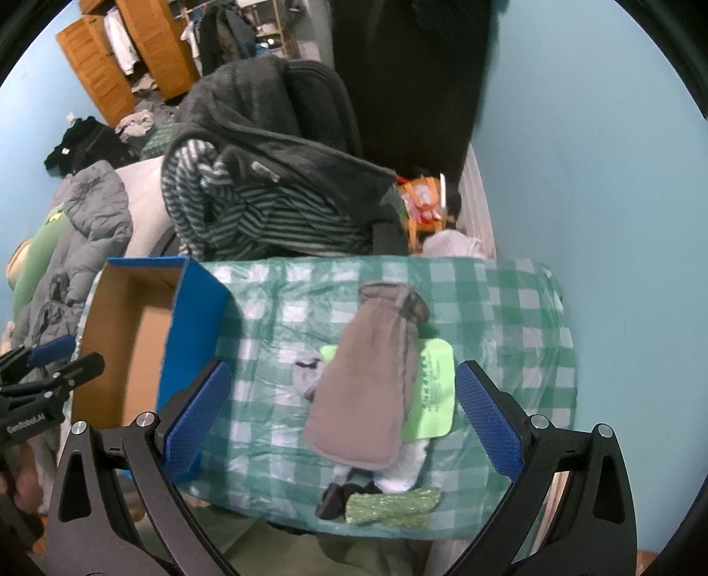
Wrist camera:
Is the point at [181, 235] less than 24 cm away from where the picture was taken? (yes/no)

no

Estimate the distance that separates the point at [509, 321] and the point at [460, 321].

7.7 cm

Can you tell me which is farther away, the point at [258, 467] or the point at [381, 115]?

the point at [381, 115]

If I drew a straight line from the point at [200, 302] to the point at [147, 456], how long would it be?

31.7 cm

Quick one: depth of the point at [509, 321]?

33.3 cm

